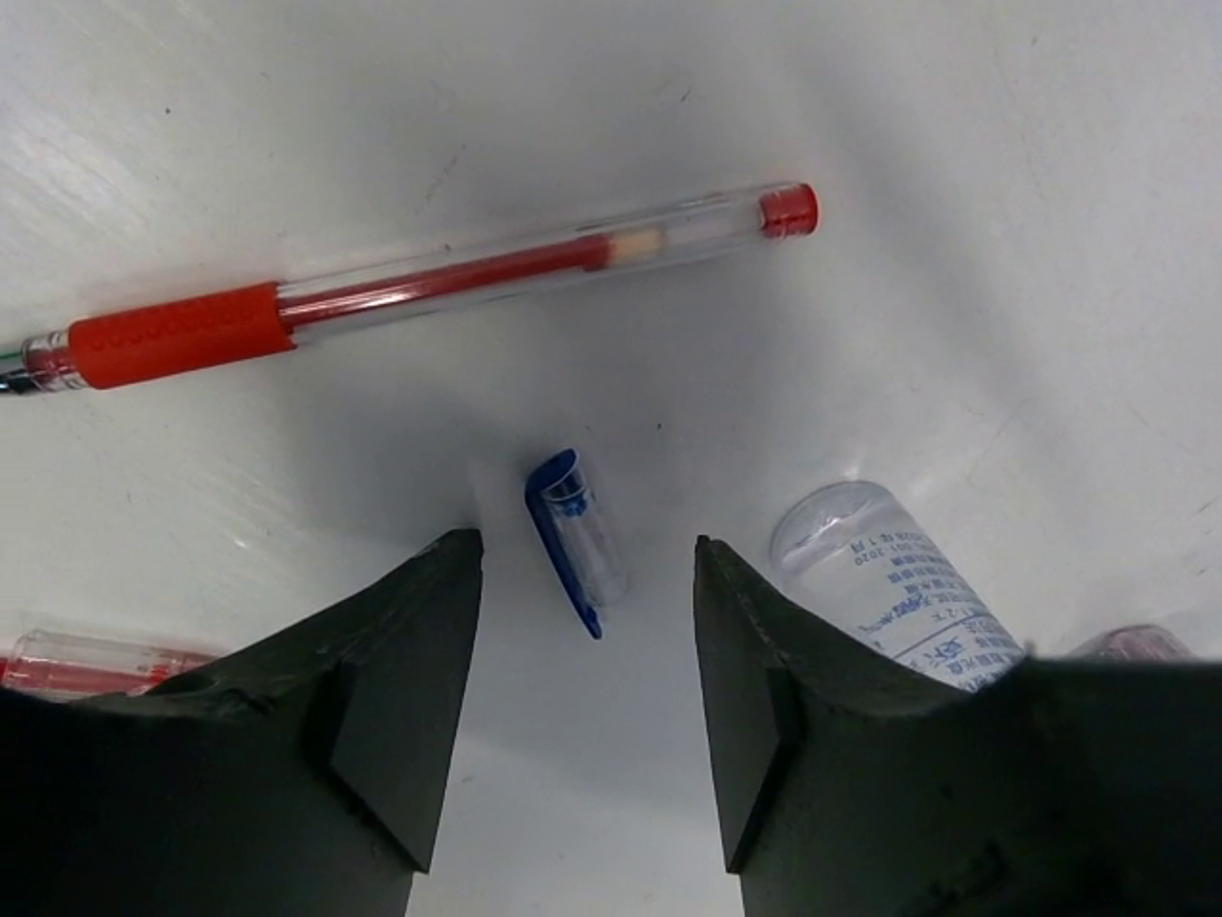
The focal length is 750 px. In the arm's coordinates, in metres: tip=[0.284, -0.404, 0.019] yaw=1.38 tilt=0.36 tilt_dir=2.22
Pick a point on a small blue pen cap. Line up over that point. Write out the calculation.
Small blue pen cap: pixel (569, 520)
Spot straight below the gripper: (576, 537)
Gap right in the picture ≈ -0.002 m
Gap up in the picture ≈ 0.005 m
Picture right, in the arm's axes = (cos(yaw), sin(yaw)) = (cos(1.38), sin(1.38)) = (0.190, 0.982)
Picture up, in the arm's axes = (-sin(yaw), cos(yaw)) = (-0.982, 0.190)
Move = gap right × picture right + gap up × picture up = -0.002 × (0.190, 0.982) + 0.005 × (-0.982, 0.190) = (-0.005, -0.001) m
Target = tip + move = (0.284, -0.404) + (-0.005, -0.001) = (0.279, -0.405) m
Distance to move = √((-0.005)² + (-0.001)²) = 0.005 m
Lined up before moving (within 0.02 m)? 0.005 < 0.02, so yes
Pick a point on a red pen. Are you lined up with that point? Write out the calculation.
Red pen: pixel (138, 344)
Spot straight below the gripper: (576, 537)
Gap right in the picture ≈ -0.064 m
Gap up in the picture ≈ 0.052 m
Picture right, in the arm's axes = (cos(yaw), sin(yaw)) = (cos(1.38), sin(1.38)) = (0.190, 0.982)
Picture up, in the arm's axes = (-sin(yaw), cos(yaw)) = (-0.982, 0.190)
Move = gap right × picture right + gap up × picture up = -0.064 × (0.190, 0.982) + 0.052 × (-0.982, 0.190) = (-0.063, -0.053) m
Target = tip + move = (0.284, -0.404) + (-0.063, -0.053) = (0.221, -0.457) m
Distance to move = √((-0.063)² + (-0.053)²) = 0.082 m
Lined up (within 0.02 m)? 0.082 ≥ 0.02, so no
